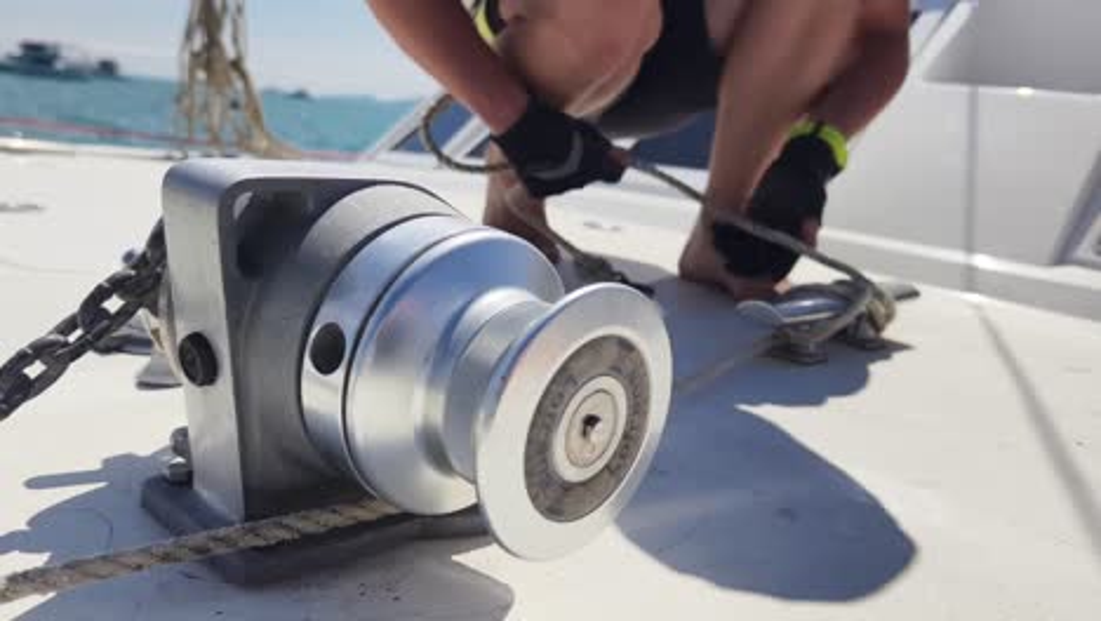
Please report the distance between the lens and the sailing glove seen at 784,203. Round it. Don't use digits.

one hundred fifty centimetres

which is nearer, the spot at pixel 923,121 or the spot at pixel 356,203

the spot at pixel 356,203

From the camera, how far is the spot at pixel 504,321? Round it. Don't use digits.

ninety-two centimetres

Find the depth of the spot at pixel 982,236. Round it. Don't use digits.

one hundred eighty-three centimetres

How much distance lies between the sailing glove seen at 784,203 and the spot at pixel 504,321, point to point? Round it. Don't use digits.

sixty-five centimetres

